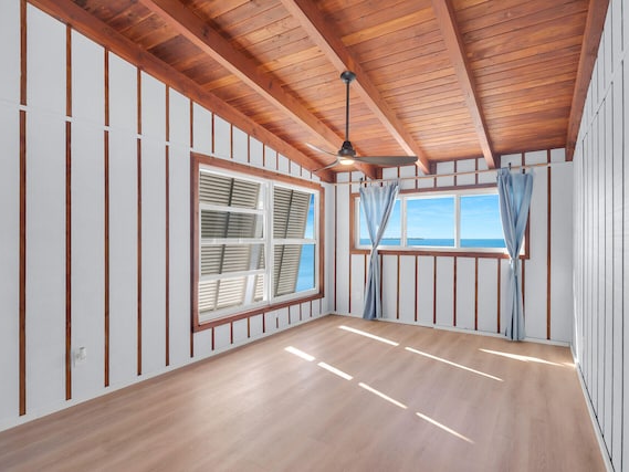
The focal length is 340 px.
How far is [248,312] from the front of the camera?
14.5 feet

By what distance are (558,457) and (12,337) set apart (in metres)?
3.76

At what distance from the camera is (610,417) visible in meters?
1.95

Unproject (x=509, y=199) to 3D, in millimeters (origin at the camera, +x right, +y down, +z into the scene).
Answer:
(2558, -479, 4384)

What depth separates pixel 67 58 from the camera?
2770 mm

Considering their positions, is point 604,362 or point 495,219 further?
point 495,219

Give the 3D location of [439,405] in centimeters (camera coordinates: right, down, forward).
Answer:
(102, 138, 275)

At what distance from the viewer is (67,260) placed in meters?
2.78

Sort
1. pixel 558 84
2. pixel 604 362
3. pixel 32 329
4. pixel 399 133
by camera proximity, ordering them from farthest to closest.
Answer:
pixel 399 133
pixel 558 84
pixel 32 329
pixel 604 362

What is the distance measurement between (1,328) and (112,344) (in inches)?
31.0

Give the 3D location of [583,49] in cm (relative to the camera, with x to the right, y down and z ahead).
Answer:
(195, -136, 241)

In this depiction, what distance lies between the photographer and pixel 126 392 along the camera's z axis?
3024 millimetres

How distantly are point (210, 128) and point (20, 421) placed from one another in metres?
3.05

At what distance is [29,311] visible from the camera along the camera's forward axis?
258cm

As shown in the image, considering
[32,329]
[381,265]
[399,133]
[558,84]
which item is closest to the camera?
[32,329]

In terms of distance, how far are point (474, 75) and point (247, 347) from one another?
3838 mm

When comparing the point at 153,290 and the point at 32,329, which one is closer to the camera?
the point at 32,329

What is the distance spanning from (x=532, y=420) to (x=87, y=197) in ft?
12.9

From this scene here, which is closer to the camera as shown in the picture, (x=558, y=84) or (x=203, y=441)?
(x=203, y=441)

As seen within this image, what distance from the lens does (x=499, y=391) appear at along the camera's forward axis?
9.72 feet

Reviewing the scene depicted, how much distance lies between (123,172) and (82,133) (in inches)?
16.8

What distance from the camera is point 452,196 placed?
4.97 meters

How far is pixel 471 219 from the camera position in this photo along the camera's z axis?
483cm
